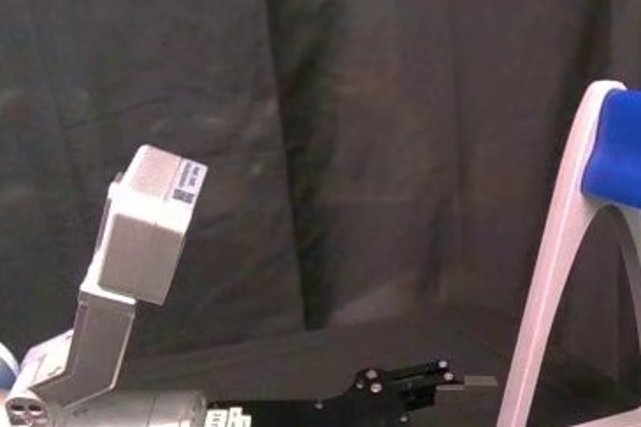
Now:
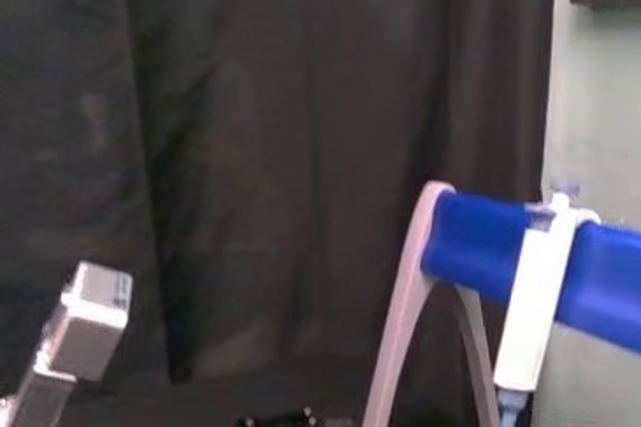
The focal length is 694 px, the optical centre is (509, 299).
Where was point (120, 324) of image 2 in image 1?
[181, 228]
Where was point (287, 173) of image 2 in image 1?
[426, 98]
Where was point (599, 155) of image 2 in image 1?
out of view
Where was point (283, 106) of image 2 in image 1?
[422, 21]
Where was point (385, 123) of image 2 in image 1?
[536, 39]
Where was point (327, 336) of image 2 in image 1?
[469, 285]
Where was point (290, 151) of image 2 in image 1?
[430, 74]
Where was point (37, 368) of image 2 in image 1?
[86, 285]
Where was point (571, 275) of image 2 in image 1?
out of view
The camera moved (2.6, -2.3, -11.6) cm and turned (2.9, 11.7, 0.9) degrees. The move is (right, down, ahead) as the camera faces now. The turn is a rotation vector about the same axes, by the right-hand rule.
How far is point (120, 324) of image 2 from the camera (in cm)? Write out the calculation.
Same point in image 1: (181, 228)
Lens distortion: small
Corrected for the turn = (181, 228) rotated by (-2.9, -11.7, -0.9) degrees = (-13, 263)
Shift in x = -13 − 120 = -133 px
Pixels from centre = -13 − 509 = -522 px
Depth = (focal length × move right − pixels from centre × move ahead) ÷ shift = (694 × 2.6 − (-522) × (-11.6)) ÷ (-133) = (1804.4 − 6055.2) ÷ (-133) = -4250.8 ÷ (-133) = 32.0 cm
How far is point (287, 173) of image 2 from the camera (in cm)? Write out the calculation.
Same point in image 1: (426, 98)
Lens distortion: small
Corrected for the turn = (426, 98) rotated by (-2.9, -11.7, -0.9) degrees = (276, 130)
Shift in y = 130 − 173 = -43 px
Pixels from centre = 130 − 299 = -169 px
Depth = (focal length × move down − pixels from centre × move ahead) ÷ shift = (694 × (-2.3) − (-169) × (-11.6)) ÷ (-43) = (-1596.2 − 1960.4) ÷ (-43) = -3556.6 ÷ (-43) = 82.7 cm
